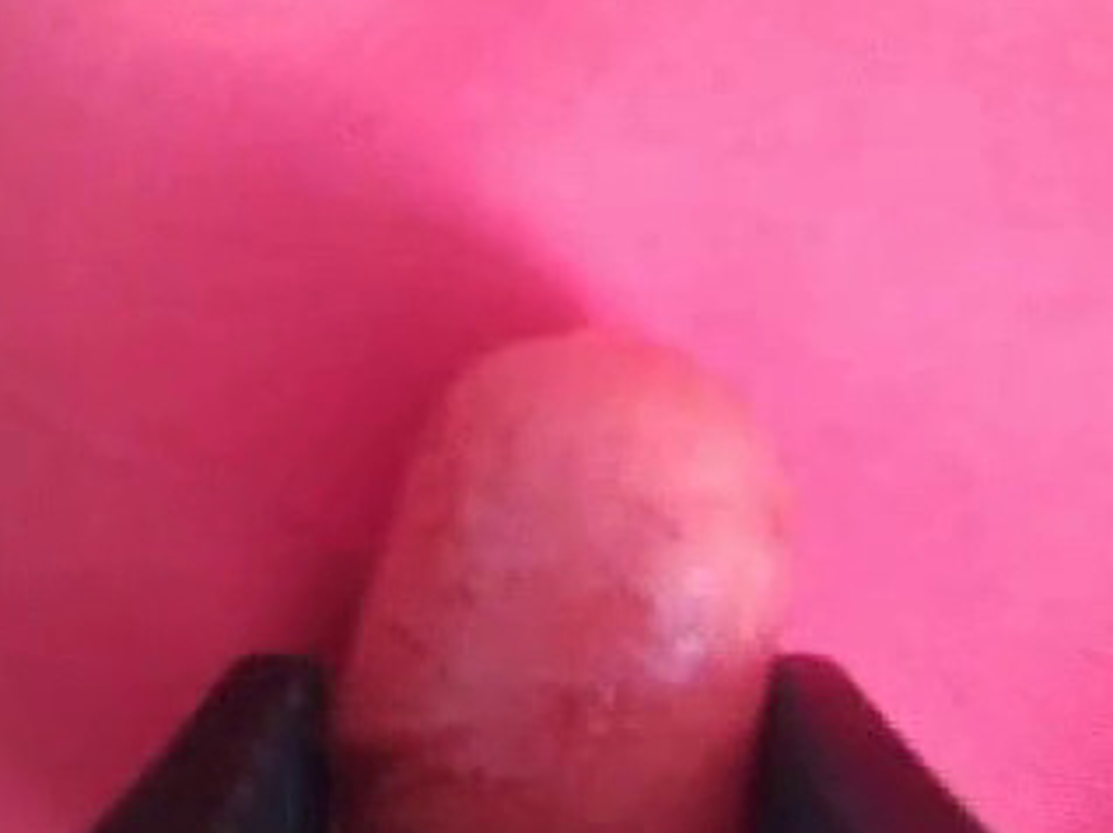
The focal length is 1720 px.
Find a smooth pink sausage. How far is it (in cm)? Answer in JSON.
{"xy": [551, 687], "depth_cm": 10.4}
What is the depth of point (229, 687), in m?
0.11
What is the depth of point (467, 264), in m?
0.12
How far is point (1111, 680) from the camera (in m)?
0.13
